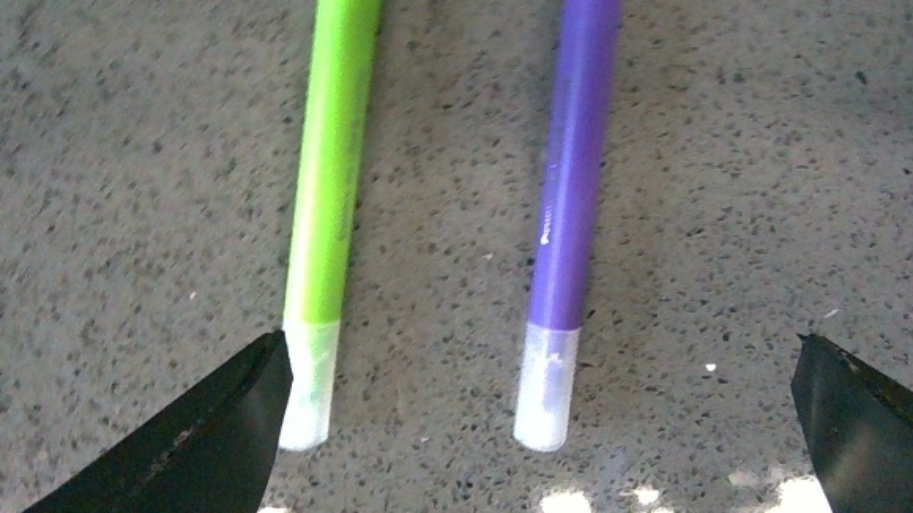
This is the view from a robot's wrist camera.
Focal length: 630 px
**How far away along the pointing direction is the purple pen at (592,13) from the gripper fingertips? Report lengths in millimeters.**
96 mm.

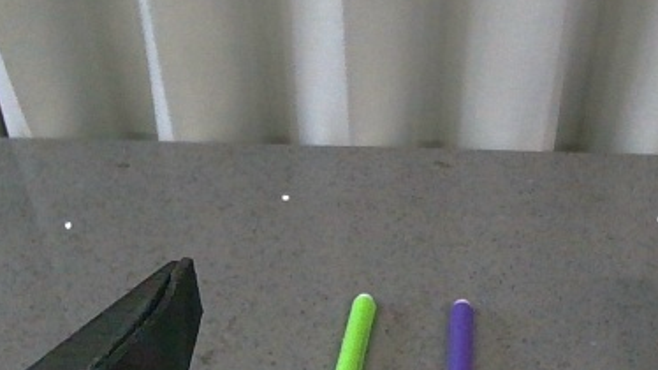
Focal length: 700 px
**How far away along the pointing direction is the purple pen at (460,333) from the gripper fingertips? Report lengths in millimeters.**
250 mm.

